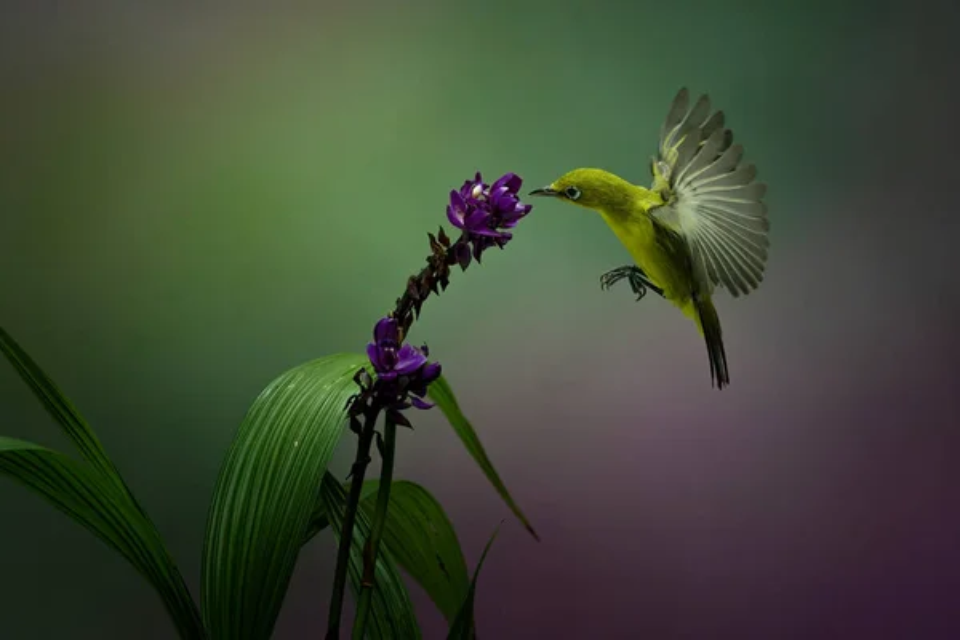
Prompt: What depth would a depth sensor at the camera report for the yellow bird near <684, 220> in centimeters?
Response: Depth: 45.5 cm.

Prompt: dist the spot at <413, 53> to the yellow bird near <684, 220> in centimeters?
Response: It comes to 12.8 cm.

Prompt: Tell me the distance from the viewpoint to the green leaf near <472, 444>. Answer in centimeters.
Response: The camera is 38.0 cm from the green leaf near <472, 444>.

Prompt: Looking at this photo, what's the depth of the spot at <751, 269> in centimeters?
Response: I'd say 47.7 cm.

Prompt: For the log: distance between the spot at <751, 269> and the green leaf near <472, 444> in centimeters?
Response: Somewhere around 15.3 cm.

